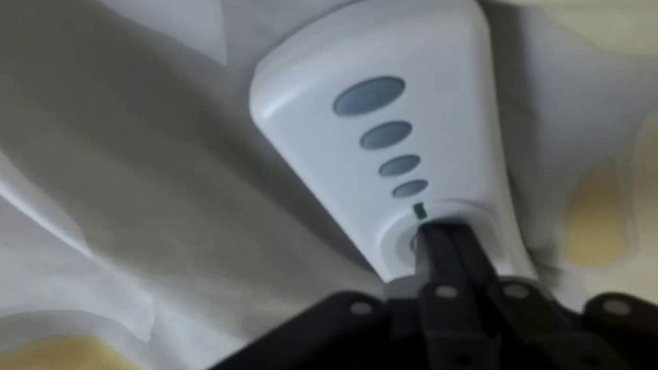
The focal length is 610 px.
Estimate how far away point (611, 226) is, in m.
0.18
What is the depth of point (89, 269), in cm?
18.0
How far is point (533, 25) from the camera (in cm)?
13.6
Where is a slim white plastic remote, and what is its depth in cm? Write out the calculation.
Pixel: (373, 96)
Opposite edges: (289, 164), (499, 125)
Size in pixels = sqrt((499 - 289)^2 + (164 - 125)^2) = 214 px
True size: about 5.1 cm
Distance from the camera = focal length * true size / size in pixels = 610 * 5.1 / 214 = 14.5 cm
